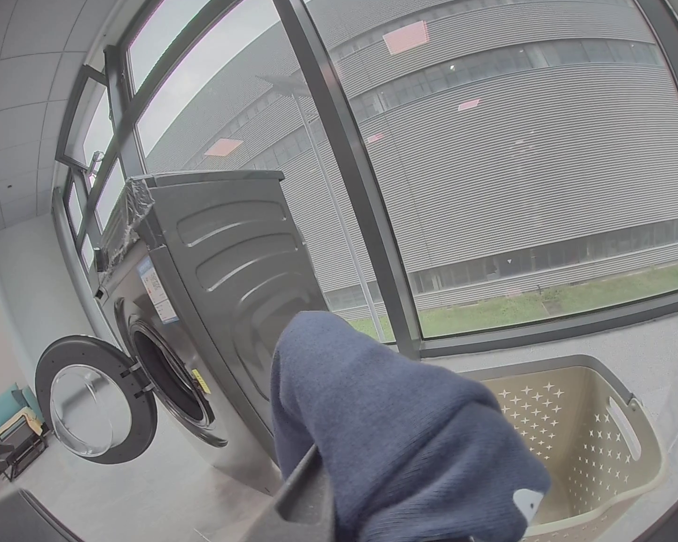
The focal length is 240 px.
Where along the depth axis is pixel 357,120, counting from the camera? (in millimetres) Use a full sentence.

The distance from the camera to pixel 357,120 is 892 mm.

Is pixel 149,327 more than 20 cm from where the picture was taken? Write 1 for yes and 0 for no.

1

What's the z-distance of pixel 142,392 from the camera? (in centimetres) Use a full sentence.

Relative to the camera, pixel 142,392 sits at a depth of 56.9 cm.

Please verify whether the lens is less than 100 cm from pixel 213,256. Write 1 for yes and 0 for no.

1

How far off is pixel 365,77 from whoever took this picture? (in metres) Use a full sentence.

Relative to the camera, pixel 365,77 sits at a depth of 0.824 m.

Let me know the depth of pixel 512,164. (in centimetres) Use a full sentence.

Relative to the camera, pixel 512,164 sits at a depth of 72.0 cm.

